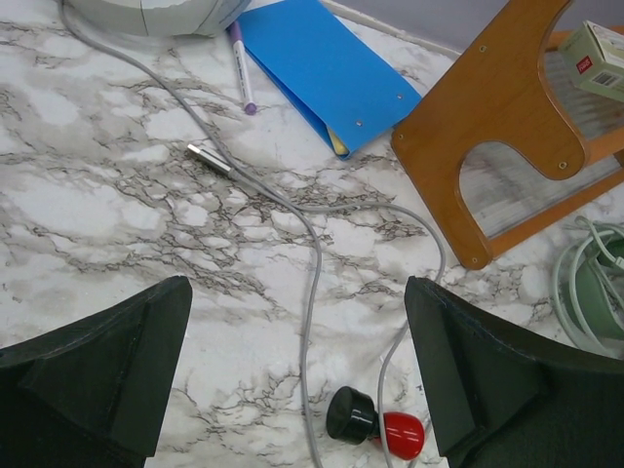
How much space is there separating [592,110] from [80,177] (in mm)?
511

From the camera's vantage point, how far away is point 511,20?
0.32 m

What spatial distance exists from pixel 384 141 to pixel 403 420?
31.6cm

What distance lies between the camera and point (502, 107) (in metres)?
0.35

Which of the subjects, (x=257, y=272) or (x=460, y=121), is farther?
(x=460, y=121)

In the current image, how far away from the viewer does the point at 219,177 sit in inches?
14.62

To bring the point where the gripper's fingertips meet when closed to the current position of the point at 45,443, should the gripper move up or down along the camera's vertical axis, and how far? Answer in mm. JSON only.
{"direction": "down", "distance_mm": 19}

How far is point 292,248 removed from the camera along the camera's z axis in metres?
0.37

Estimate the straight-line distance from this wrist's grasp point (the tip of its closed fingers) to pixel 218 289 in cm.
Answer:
19.7

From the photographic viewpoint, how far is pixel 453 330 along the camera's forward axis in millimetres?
101

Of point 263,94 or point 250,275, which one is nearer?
point 250,275

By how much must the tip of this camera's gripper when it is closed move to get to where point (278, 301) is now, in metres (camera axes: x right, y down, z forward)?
(-0.027, 0.038, 0.196)

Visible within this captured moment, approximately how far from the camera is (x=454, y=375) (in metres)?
0.10

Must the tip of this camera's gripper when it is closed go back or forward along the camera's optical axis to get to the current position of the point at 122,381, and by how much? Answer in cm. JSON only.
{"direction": "back", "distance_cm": 5.3}

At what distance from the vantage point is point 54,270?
0.29 meters

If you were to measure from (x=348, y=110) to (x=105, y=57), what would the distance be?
25.9 cm

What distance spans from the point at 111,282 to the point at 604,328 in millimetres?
527

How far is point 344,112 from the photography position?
0.44 m

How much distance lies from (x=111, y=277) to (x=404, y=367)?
10.72 inches

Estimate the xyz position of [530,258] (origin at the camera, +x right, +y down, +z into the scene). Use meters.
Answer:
(0.282, 0.026, 0.496)

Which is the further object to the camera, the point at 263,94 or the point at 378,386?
the point at 263,94

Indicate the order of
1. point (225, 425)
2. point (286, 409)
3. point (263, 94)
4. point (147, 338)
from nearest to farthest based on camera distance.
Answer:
point (147, 338) < point (225, 425) < point (286, 409) < point (263, 94)

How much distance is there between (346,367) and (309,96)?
297 mm

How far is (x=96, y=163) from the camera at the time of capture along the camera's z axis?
13.01 inches

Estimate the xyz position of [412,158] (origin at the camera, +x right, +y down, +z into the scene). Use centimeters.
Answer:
(11.6, -9.6, 45.5)

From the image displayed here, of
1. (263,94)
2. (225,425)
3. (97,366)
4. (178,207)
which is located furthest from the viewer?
(263,94)

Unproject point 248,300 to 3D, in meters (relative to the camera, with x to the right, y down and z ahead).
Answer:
(-0.059, 0.054, 0.335)
